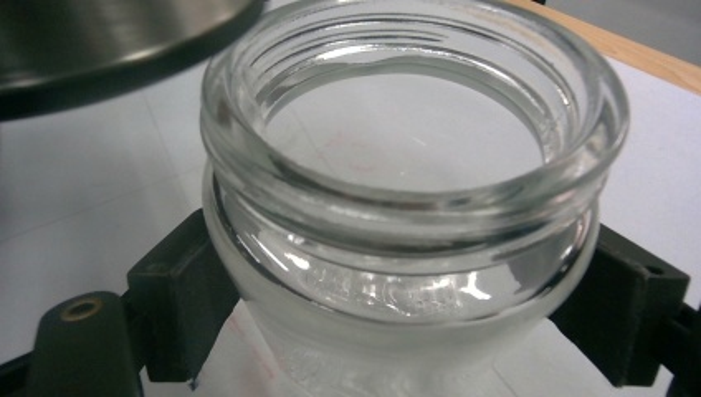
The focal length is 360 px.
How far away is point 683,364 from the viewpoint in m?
0.063

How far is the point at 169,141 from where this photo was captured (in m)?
0.271

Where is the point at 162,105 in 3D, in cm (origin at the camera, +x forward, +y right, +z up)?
(30.1, -15.8, 7.8)

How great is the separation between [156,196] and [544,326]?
23.9cm

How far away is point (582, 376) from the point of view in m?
0.159

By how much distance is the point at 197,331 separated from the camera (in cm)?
7.2

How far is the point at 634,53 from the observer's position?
37.6cm

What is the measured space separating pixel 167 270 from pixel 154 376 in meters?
0.023

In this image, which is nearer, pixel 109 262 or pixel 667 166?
pixel 109 262

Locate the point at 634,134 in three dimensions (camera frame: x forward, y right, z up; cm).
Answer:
(26.8, 21.3, 4.8)

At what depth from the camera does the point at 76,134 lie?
0.905ft

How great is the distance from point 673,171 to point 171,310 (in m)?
0.311

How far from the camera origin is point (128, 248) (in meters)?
0.208

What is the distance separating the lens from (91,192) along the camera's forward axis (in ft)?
0.778

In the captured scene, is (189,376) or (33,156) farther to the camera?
(33,156)

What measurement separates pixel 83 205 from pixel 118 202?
21 mm

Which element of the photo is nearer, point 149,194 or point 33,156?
point 149,194

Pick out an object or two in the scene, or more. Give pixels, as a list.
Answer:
- glass jar [405, 189]
